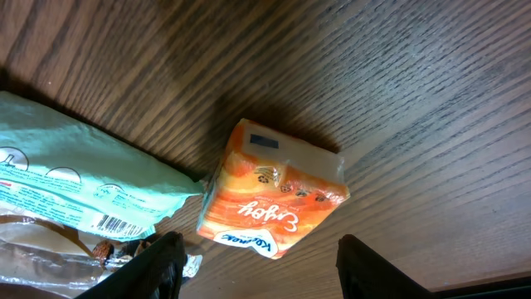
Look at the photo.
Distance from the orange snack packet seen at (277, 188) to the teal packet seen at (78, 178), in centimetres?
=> 8.7cm
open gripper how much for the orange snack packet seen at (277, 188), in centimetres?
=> 5.3cm
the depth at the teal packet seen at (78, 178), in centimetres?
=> 11.7cm
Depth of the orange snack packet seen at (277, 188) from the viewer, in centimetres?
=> 11.2cm
